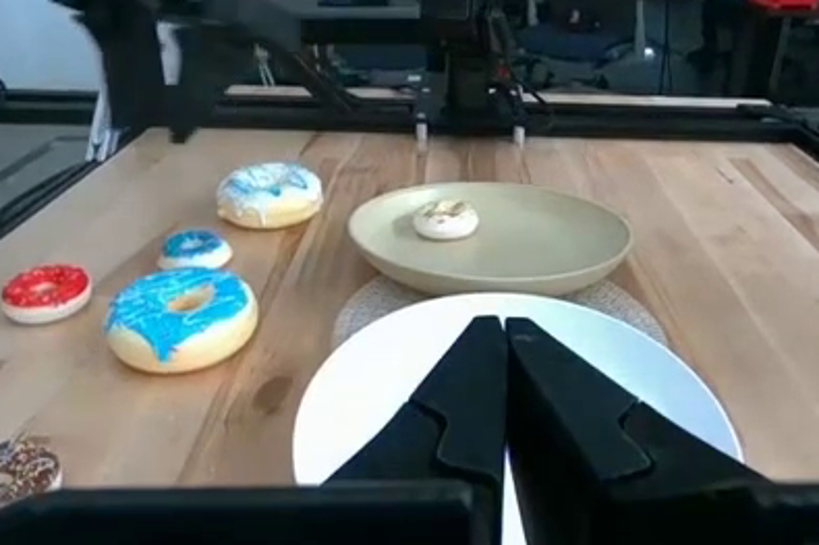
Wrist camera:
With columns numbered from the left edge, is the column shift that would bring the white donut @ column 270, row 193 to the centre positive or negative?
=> Positive
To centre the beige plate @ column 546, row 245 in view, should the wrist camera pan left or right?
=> Right
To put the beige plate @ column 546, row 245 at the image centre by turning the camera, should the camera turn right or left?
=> Right
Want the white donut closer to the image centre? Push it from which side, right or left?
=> Left
